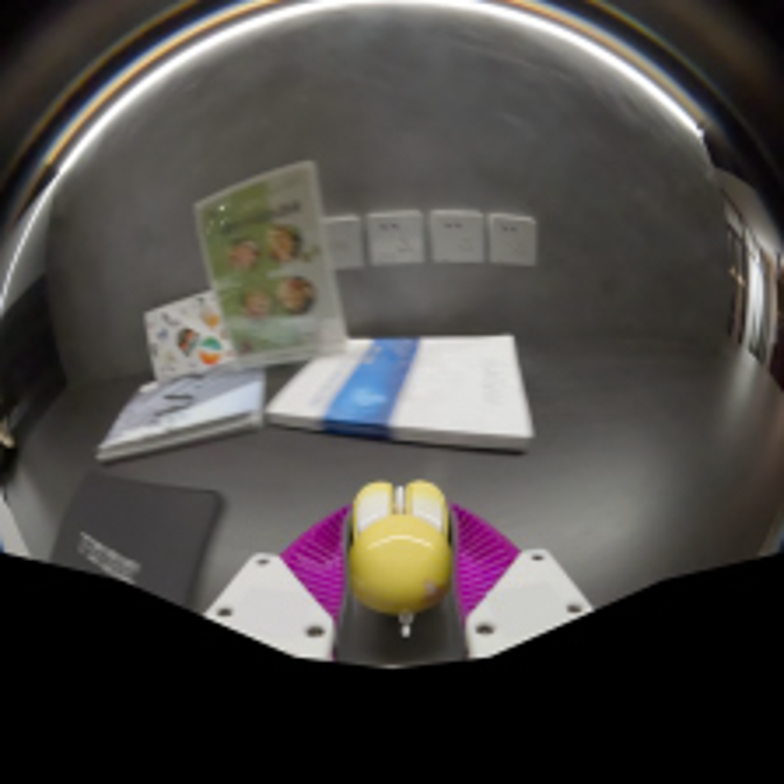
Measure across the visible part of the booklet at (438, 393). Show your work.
True span ~ 30.2 cm
Endpoints: (281, 393), (523, 393)
Apparent span = 523 - 281 = 242 px
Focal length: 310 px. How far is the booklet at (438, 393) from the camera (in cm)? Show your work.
Distance = focal length * true span / apparent span = 310 * 30.2 / 242 = 38.7 cm
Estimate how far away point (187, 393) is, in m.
0.430
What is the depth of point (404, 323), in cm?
54.1
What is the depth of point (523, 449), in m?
0.297
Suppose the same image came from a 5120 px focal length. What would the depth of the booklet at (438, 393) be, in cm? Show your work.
Distance = focal length * true span / apparent span = 5120 * 30.2 / 242 = 638.9 cm
